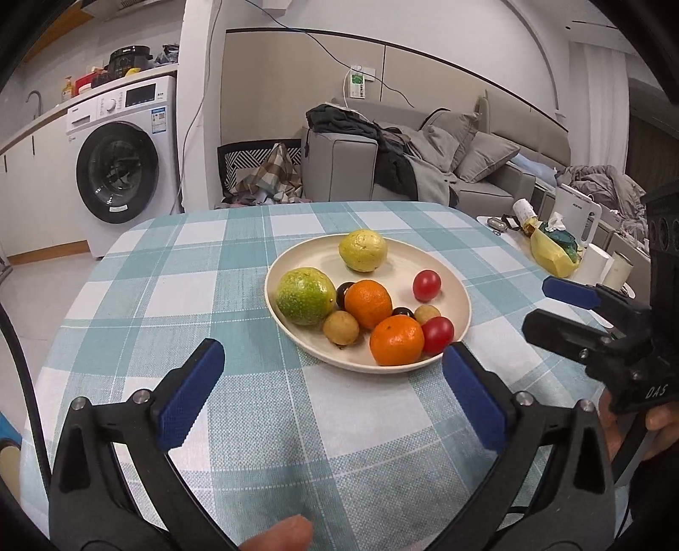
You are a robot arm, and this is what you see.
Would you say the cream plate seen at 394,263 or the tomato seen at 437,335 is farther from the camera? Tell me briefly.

The cream plate is the farther one.

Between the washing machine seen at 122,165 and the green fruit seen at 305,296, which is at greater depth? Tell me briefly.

The washing machine is further away.

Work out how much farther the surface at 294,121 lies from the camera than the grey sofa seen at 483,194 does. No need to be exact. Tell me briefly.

27 cm, approximately.

